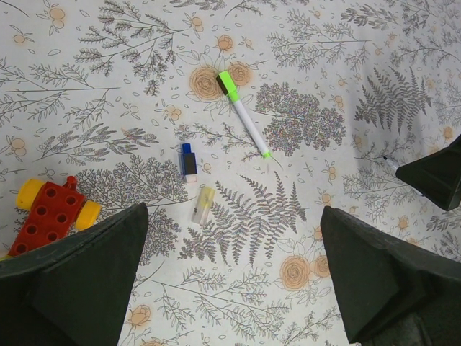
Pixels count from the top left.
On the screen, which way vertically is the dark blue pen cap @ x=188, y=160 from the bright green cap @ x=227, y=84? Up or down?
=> down
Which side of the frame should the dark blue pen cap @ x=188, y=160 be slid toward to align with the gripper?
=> right
